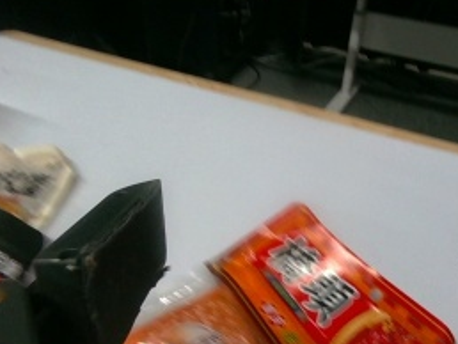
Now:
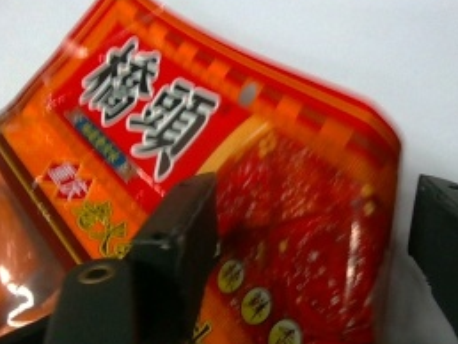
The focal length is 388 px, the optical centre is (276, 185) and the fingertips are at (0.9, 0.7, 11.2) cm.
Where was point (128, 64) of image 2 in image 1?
[298, 250]
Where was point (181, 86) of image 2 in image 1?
[333, 274]
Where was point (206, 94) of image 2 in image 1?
[349, 285]
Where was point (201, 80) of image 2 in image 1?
[345, 276]
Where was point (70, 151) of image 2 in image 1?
[268, 295]
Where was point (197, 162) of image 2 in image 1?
[344, 322]
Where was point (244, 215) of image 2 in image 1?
out of view
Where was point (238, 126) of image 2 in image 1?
[369, 310]
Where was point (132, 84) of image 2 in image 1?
[301, 263]
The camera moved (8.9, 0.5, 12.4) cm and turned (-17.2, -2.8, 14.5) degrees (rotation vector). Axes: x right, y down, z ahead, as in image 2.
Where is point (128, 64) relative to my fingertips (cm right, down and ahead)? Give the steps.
Same point in image 1: (298, 250)
Lens distortion: small
Corrected for the turn = (298, 250) rotated by (17.2, 2.8, -14.5) degrees = (318, 124)
Disparity in x = 318 - 128 = 190 px
Pixels from centre = 318 - 276 = 42 px
Depth = (focal length * move right - pixels from centre * move ahead) / disparity = (388 * 8.9 - 42 * 12.4) / 190 = (3453.2 - 520.8) / 190 = 2932.4 / 190 = 15.4 cm
Right of the camera = (x - centre x) * depth / focal length = (128 - 276) * 15.4 / 388 = -5.9 cm
Down from the camera = (y - centre y) * depth / focal length = (64 - 185) * 15.4 / 388 = -4.8 cm
Offset = (right, down, depth) - fingertips = (-5.9, -4.8, 15.4) - (0.9, 0.7, 11.2) = (-6.8, -5.5, 4.2) cm
Between the fingers? no
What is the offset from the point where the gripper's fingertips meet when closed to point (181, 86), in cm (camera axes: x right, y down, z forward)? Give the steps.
Same point in image 1: (333, 274)
Lens distortion: small
Corrected for the turn = (333, 274) rotated by (17.2, 2.8, -14.5) degrees = (357, 138)
Disparity in x = 357 - 181 = 176 px
Pixels from centre = 357 - 276 = 81 px
Depth = (focal length * move right - pixels from centre * move ahead) / disparity = (388 * 8.9 - 81 * 12.4) / 176 = (3453.2 - 1004.4) / 176 = 2448.8 / 176 = 13.9 cm
Right of the camera = (x - centre x) * depth / focal length = (181 - 276) * 13.9 / 388 = -3.4 cm
Down from the camera = (y - centre y) * depth / focal length = (86 - 185) * 13.9 / 388 = -3.5 cm
Offset = (right, down, depth) - fingertips = (-3.4, -3.5, 13.9) - (0.9, 0.7, 11.2) = (-4.3, -4.2, 2.7) cm
Between the fingers? no
